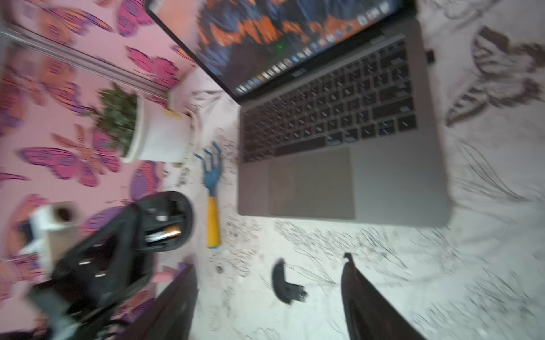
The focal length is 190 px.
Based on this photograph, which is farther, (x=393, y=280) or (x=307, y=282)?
(x=307, y=282)

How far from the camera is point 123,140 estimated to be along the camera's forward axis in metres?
0.43

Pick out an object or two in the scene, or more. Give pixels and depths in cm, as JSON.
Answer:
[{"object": "wireless mouse", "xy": [165, 220], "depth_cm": 20.3}, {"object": "small dark stub", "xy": [430, 56], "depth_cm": 20.1}]

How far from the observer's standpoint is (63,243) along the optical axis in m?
0.22

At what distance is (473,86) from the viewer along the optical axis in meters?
0.18

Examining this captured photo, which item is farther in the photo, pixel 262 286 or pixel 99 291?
pixel 262 286

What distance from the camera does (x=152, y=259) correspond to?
231 millimetres

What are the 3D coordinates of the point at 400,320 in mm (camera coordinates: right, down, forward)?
(43, 47, 62)

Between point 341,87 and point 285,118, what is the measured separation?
9.6 centimetres

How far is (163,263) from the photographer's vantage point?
0.59 m

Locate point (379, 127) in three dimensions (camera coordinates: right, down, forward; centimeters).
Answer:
(13.0, -4.3, 22.1)

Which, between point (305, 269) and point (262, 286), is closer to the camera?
point (305, 269)

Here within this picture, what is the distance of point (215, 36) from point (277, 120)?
150mm

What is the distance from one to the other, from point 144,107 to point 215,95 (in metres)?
0.16

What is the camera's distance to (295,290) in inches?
11.08

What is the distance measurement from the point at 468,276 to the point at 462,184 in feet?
0.25

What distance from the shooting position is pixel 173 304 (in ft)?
0.24

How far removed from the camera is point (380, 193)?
0.703 ft
